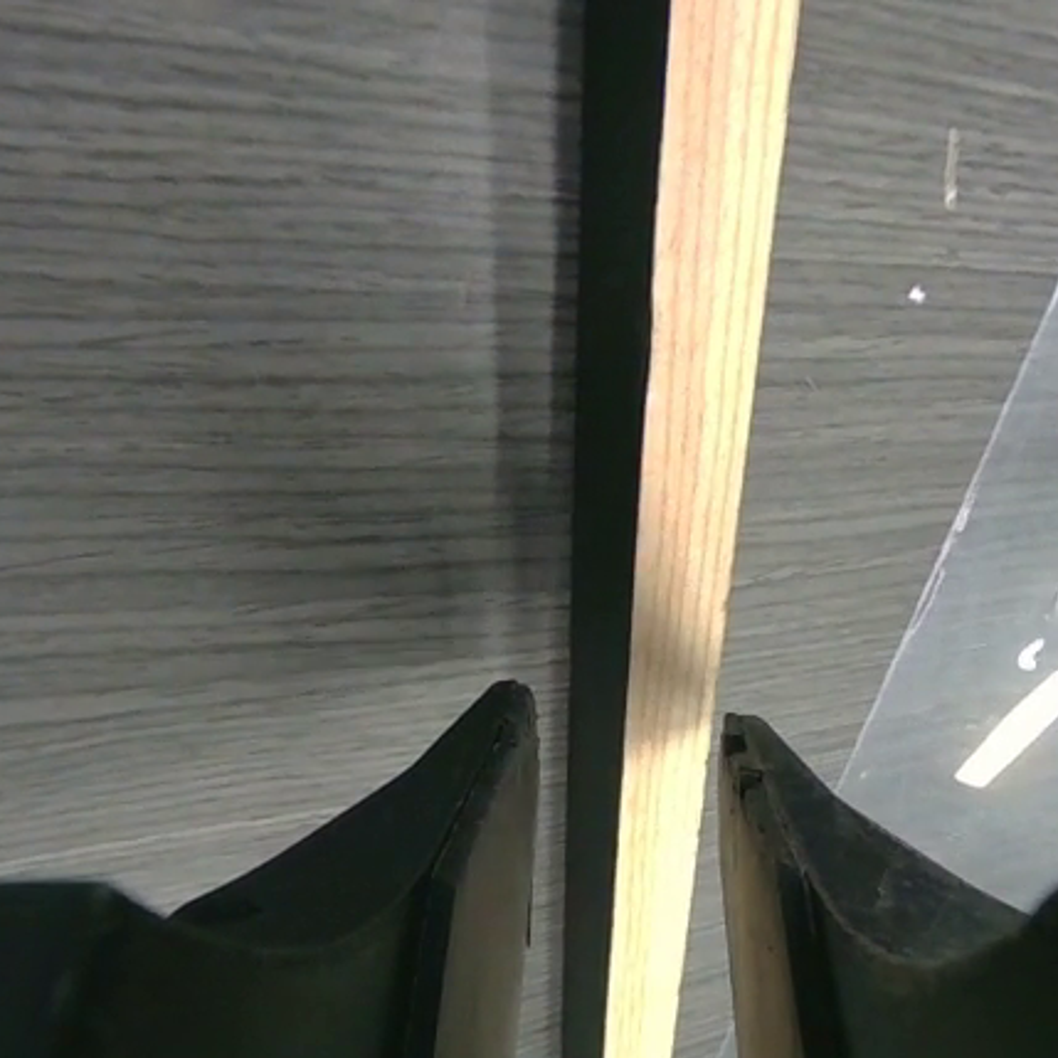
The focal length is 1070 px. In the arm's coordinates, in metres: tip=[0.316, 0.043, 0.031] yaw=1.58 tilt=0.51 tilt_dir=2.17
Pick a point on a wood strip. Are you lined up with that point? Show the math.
Wood strip: pixel (713, 302)
Where the gripper would land: (599, 684)
Offset right in the image ≈ 0.016 m
Offset up in the image ≈ 0.056 m
Image right, in the arm's axes = (cos(yaw), sin(yaw)) = (cos(1.58), sin(1.58)) = (-0.009, 1.000)
Image up, in the arm's axes = (-sin(yaw), cos(yaw)) = (-1.000, -0.009)
Move = offset right · image right + offset up · image up = 0.016 · (-0.009, 1.000) + 0.056 · (-1.000, -0.009) = (-0.056, 0.015) m
New position = tip + move = (0.316, 0.043) + (-0.056, 0.015) = (0.260, 0.058) m
Length of the move = √((-0.056)² + 0.015²) = 0.058 m
Lined up (within 0.02 m)? 0.058 ≥ 0.02, so no
